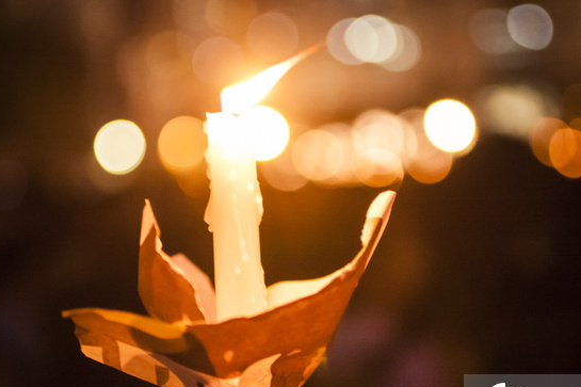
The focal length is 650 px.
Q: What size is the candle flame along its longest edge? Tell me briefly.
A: 4.6 cm or so.
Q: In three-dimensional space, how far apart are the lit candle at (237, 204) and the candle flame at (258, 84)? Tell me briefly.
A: ~5.4 cm
